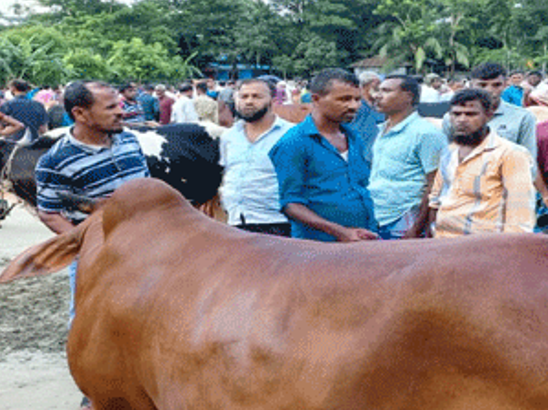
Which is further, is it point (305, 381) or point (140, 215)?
point (140, 215)

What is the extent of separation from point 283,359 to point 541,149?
4.44 meters

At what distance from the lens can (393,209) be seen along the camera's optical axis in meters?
4.91

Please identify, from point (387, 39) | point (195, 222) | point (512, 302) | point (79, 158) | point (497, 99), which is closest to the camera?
point (512, 302)

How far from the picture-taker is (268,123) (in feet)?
17.3

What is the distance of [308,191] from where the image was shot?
4.29m

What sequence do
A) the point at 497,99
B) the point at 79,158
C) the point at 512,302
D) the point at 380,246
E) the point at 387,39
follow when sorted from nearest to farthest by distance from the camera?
the point at 512,302, the point at 380,246, the point at 79,158, the point at 497,99, the point at 387,39

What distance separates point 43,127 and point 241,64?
37.8m

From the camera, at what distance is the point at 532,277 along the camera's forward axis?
185 centimetres

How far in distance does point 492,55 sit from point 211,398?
44285mm

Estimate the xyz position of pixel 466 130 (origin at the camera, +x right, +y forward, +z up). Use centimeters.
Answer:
(93, 428, 36)

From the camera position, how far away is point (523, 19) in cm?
4337

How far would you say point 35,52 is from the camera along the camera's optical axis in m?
27.6

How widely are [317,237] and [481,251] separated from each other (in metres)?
2.54

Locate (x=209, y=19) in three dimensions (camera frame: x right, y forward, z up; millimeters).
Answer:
(-3273, 46327, 9525)

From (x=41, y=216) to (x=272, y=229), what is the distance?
4.41 ft

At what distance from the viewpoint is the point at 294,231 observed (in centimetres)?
458

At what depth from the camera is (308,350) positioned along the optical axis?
199cm

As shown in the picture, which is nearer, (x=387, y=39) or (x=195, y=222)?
(x=195, y=222)

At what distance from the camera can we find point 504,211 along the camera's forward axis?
4244 millimetres

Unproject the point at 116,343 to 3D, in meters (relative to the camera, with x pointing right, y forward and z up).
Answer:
(-0.44, 2.50, -0.39)

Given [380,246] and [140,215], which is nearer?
[380,246]

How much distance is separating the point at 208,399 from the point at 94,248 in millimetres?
790
